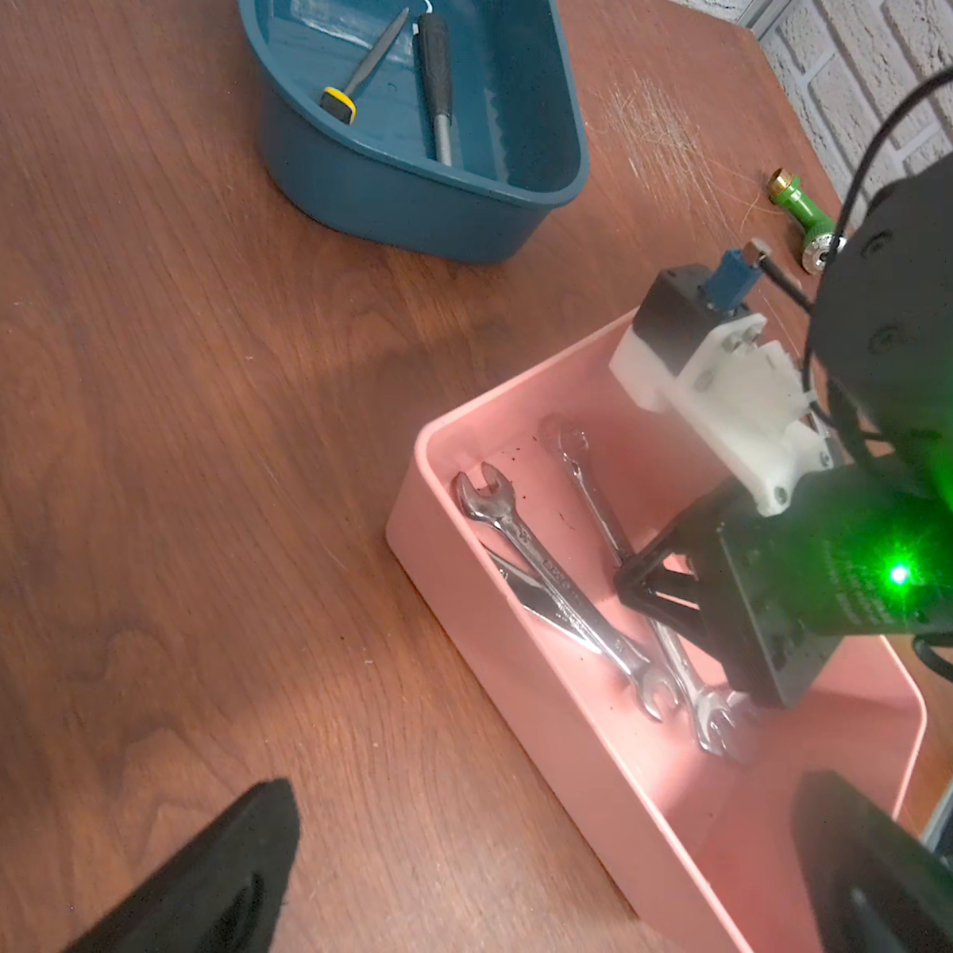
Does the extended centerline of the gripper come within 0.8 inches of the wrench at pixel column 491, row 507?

no

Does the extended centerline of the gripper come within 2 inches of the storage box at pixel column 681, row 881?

no

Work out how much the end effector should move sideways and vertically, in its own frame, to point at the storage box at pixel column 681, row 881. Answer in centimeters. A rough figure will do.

It's 4 centimeters right and 10 centimeters down.

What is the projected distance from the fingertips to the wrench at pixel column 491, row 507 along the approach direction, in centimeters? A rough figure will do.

16 centimeters more.

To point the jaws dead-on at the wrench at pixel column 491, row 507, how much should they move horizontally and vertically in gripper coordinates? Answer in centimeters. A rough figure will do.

Move the gripper 3 centimeters left and 4 centimeters down.

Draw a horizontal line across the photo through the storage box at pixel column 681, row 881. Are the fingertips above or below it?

The fingertips appear above the storage box at pixel column 681, row 881 in the photo.

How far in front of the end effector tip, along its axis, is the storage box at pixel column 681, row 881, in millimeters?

40 millimeters along the approach axis.

